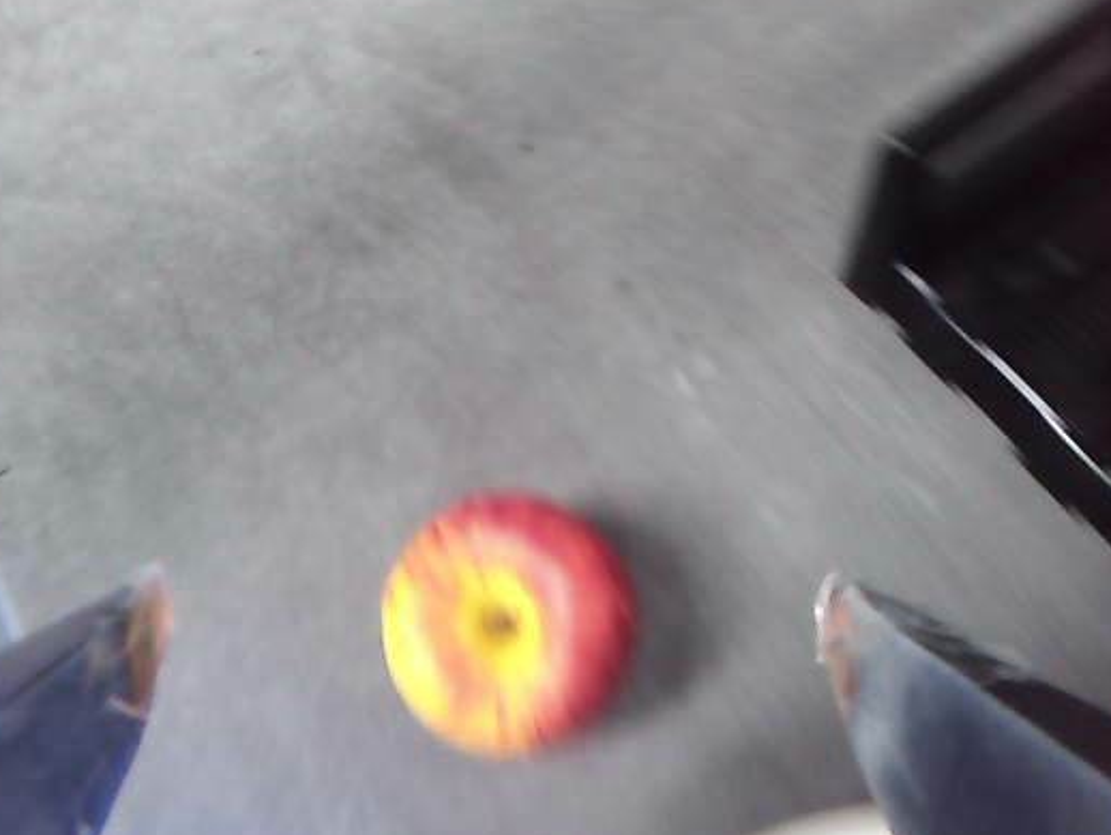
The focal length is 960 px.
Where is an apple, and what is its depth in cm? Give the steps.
Location: (509, 599)
Edge pixels: (448, 742), (564, 509)
Size in pixels = √((564 − 448)² + (742 − 509)²) = 260 px
Real size ≈ 6.7 cm
Depth = focal length × real size ÷ size in pixels = 960 × 6.7 ÷ 260 = 24.7 cm
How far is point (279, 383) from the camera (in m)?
0.352
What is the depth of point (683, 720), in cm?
28.5
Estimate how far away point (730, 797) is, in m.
0.274
